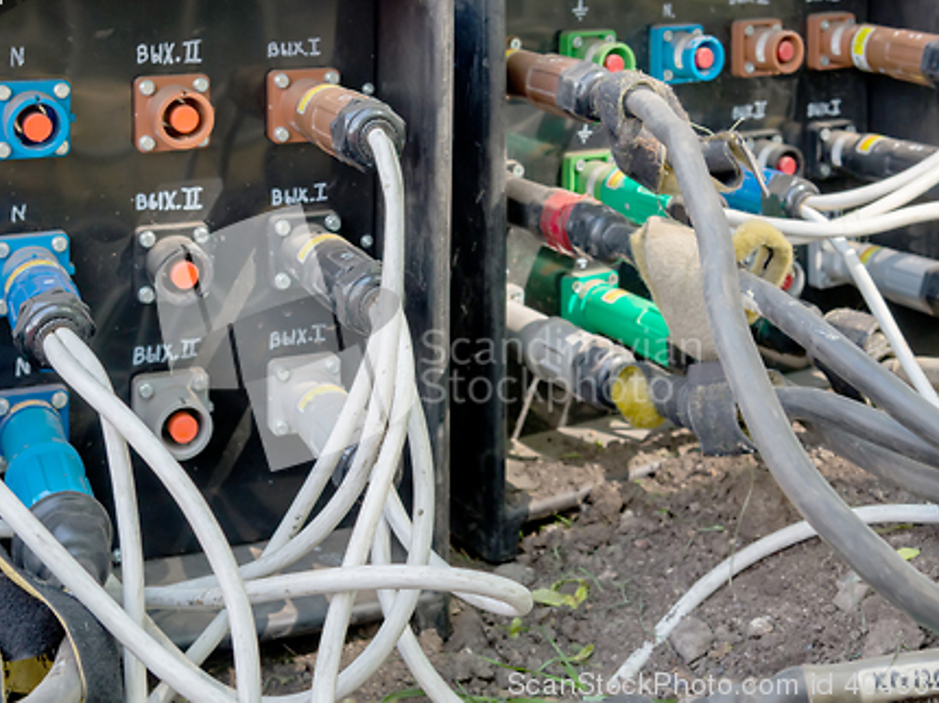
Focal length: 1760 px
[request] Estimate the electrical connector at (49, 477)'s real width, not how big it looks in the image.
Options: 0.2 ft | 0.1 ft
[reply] 0.2 ft
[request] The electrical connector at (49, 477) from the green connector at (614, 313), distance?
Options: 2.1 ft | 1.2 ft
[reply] 2.1 ft
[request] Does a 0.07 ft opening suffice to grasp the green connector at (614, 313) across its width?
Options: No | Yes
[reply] No
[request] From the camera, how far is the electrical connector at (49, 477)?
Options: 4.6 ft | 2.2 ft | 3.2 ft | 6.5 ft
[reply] 4.6 ft
